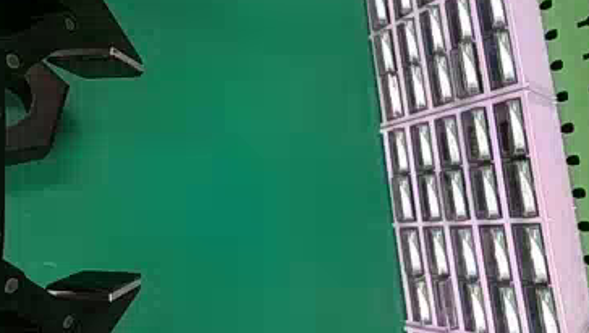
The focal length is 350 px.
Looking through the camera, the nut at (x=44, y=123) is about 24.8 centimeters away.
Looking through the camera, the surface at (x=381, y=225) is about 56.0 centimeters away.
Looking through the camera, the surface at (x=330, y=191) is about 50.0 centimeters away.
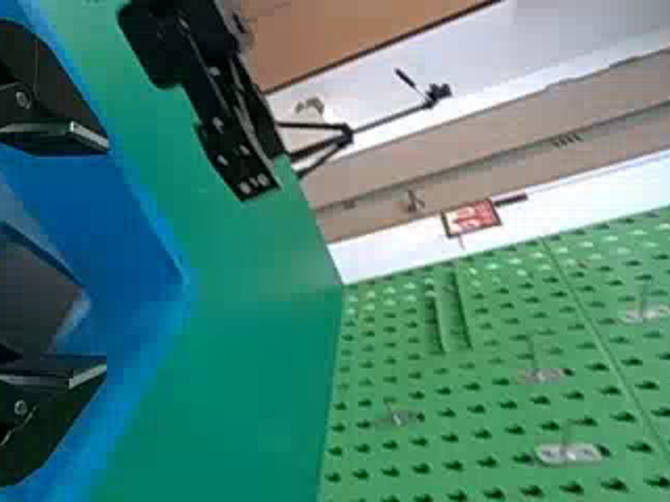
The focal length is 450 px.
Looking through the camera, the red-and-white sign at (x=472, y=218) is about 150.6 centimeters away.
Looking through the camera, the surface at (x=511, y=132) is about 197.0 centimeters away.
Looking through the camera, the surface at (x=275, y=348) is about 74.4 centimeters away.
